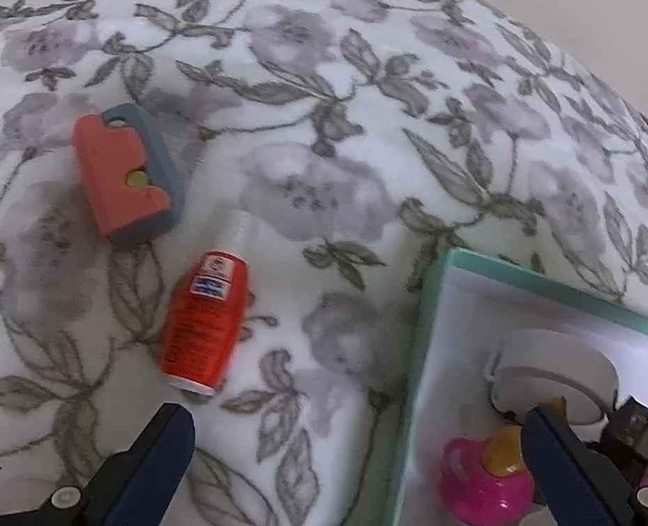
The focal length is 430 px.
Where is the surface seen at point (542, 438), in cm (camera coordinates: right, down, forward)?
(5.4, 4.3, 9.0)

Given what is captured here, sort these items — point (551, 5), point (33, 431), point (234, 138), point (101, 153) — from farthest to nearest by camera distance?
point (551, 5) → point (234, 138) → point (101, 153) → point (33, 431)

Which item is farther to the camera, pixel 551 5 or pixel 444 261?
pixel 551 5

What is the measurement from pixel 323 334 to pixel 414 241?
6.6cm

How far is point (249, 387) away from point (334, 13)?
259 millimetres

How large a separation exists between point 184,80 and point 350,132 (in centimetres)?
9.9

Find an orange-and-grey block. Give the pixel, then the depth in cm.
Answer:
(127,186), 16.6 cm

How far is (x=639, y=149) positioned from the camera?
307 millimetres

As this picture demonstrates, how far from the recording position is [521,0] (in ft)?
1.067

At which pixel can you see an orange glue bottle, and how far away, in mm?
(206, 325), 151 mm

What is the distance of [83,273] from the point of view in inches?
6.54

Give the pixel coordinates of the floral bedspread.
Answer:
(288, 106)

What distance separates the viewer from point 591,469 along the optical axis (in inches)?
2.78

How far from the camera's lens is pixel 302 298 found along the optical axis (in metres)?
0.183

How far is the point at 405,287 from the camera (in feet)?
0.640

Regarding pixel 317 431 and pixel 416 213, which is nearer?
pixel 317 431

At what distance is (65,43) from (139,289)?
0.186 m

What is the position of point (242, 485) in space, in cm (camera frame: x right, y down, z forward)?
(-3.3, 8.5, 14.6)

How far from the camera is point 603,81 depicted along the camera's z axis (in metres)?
0.344

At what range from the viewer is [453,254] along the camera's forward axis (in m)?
0.174

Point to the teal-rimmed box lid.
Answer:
[398,440]

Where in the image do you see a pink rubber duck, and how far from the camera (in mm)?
(485, 479), 127 mm
